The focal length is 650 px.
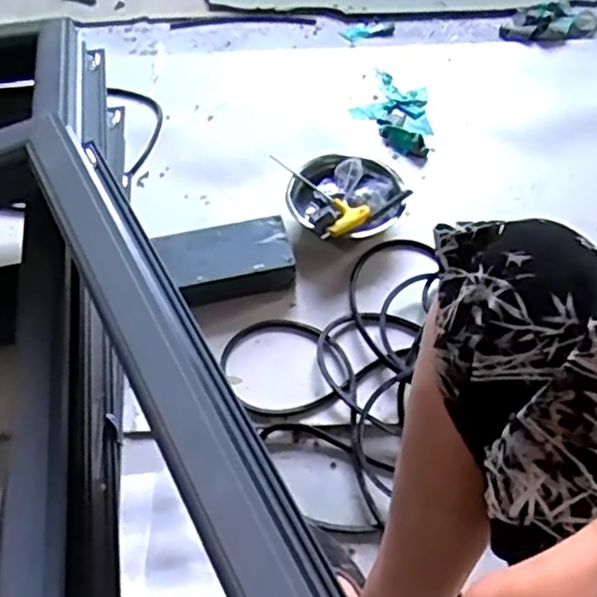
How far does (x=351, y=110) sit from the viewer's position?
124.3 cm

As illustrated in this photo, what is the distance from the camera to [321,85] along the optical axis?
4.219 ft

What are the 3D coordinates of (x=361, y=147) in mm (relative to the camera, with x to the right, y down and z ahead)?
(116, -277, 1192)

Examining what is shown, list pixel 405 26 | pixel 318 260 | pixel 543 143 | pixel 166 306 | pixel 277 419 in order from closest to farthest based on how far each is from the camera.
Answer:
pixel 166 306 → pixel 277 419 → pixel 318 260 → pixel 543 143 → pixel 405 26

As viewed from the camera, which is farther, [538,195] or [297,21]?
[297,21]

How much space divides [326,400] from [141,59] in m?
0.864

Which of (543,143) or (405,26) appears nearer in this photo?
(543,143)

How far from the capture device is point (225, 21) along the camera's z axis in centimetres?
141.4

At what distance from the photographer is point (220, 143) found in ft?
3.935

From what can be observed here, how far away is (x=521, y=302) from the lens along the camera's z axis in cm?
44.7

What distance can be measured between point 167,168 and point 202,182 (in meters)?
0.068

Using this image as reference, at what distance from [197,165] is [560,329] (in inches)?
33.89

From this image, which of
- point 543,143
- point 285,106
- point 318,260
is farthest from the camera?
point 285,106

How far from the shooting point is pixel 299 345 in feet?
3.072

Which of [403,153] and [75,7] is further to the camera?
[75,7]

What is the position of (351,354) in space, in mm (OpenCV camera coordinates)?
(75, 79, 918)

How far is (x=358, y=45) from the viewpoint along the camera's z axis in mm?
1385

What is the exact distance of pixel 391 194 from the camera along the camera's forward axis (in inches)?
40.94

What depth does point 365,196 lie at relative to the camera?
1.023 m

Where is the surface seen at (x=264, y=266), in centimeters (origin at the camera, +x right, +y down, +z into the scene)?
(-5.0, -4.7, 95.5)

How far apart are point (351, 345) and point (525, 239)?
18.85 inches

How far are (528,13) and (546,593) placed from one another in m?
1.291

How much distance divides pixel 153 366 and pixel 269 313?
550 mm
